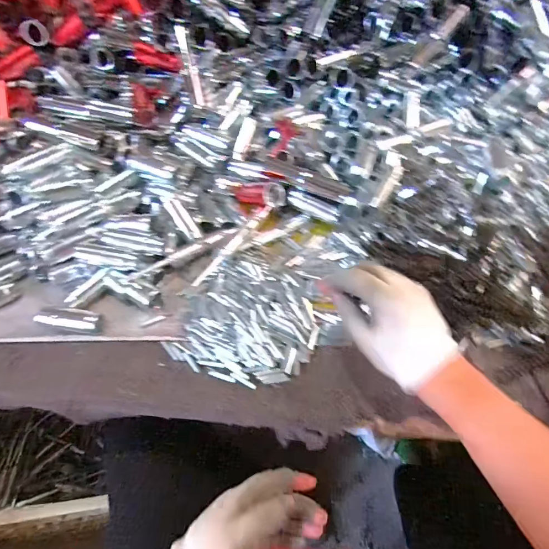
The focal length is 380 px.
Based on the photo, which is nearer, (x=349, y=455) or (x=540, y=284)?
(x=540, y=284)

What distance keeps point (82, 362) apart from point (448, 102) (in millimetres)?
626

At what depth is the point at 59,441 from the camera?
0.749 meters

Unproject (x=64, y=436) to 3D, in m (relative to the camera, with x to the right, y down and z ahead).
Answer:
(-0.422, 0.326, 0.756)

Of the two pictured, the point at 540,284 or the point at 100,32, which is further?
the point at 100,32

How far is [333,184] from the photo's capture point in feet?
1.654

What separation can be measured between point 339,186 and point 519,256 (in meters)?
0.232

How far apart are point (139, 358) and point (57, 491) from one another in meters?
0.510

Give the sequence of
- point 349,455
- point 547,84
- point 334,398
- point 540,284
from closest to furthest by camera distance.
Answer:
point 334,398, point 540,284, point 547,84, point 349,455

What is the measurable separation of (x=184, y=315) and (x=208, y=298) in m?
0.033

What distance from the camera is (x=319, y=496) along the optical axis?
854mm

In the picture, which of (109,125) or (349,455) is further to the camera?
(349,455)

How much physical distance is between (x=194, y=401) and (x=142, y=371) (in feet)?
0.215

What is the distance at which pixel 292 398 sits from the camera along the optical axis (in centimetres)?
38.9

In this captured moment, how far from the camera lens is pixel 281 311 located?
42.6 cm

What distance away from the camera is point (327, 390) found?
388mm

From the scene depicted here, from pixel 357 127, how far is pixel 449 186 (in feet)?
0.535

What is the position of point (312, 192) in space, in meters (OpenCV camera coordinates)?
(0.051, -0.112, 0.514)

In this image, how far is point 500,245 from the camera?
451 millimetres

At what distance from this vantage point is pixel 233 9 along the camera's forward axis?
58.5 centimetres

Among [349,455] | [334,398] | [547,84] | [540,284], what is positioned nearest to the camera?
[334,398]

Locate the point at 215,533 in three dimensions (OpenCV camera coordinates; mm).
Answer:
(-47, 208, 302)

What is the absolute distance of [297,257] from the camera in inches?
19.21
